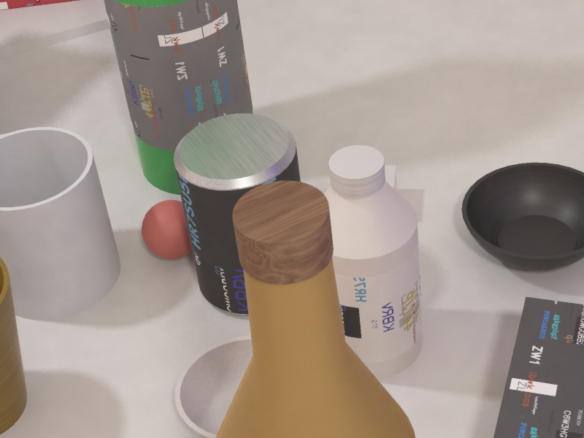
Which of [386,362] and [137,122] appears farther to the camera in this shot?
[137,122]

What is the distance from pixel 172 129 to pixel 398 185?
0.536ft

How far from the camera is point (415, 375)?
0.720 metres

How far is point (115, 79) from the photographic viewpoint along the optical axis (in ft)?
3.287

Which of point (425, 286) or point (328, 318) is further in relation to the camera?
point (425, 286)

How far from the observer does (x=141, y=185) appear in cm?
88.8

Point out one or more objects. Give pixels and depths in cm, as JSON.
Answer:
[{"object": "bottle", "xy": [374, 262], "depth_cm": 66.1}, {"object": "mug", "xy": [57, 231], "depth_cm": 74.6}]

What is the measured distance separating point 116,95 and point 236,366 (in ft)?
1.109

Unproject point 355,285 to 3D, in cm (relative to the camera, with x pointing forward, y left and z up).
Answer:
(67.2, -3.5, -3.7)

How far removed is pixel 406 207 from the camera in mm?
675

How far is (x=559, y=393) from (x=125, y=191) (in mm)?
386

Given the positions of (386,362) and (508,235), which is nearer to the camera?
(386,362)

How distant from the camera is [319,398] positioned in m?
0.404

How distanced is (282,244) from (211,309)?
42.3cm

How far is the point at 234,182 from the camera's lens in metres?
0.702

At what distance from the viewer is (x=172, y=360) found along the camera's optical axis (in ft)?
2.457

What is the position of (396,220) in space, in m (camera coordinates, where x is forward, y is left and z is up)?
(0.663, -0.057, -0.001)

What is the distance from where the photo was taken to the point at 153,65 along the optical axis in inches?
31.66
